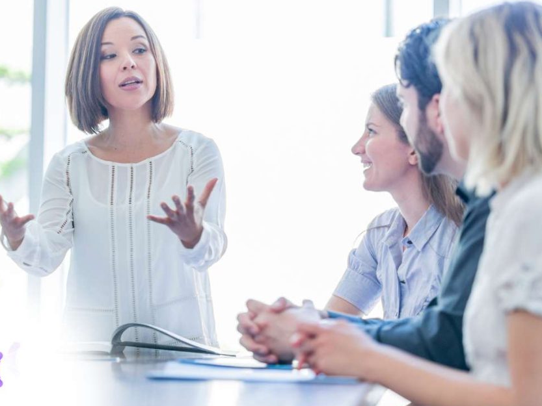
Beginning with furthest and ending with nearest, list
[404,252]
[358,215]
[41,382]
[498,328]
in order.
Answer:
[358,215] > [404,252] > [41,382] > [498,328]

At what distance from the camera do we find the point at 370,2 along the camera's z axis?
3.56 metres

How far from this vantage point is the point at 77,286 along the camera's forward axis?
230cm

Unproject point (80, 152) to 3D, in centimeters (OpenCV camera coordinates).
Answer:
(-55, -14, 240)

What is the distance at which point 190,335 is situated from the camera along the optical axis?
7.33 ft

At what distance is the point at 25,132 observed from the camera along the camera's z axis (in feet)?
14.5

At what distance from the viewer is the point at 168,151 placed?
2.38 metres

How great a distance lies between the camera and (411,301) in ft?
7.00

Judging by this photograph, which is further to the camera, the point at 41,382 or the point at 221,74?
the point at 221,74

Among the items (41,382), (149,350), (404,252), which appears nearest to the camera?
(41,382)

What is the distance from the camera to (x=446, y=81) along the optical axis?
1131mm

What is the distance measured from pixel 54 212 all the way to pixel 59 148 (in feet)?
4.59

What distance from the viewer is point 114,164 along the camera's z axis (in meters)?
2.38

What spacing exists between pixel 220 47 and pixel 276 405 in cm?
283

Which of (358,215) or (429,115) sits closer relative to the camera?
(429,115)

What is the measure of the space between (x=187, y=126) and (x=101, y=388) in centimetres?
252

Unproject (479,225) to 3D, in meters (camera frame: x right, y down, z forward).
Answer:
(0.35, 0.04, 1.39)

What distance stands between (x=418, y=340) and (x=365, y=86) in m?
2.18

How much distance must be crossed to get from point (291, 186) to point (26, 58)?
4.79ft

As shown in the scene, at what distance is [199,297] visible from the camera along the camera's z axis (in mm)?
2266

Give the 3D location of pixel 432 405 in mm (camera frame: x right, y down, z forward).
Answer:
(204, 256, 1043)

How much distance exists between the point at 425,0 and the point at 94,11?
151 centimetres

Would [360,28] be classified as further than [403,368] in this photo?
Yes
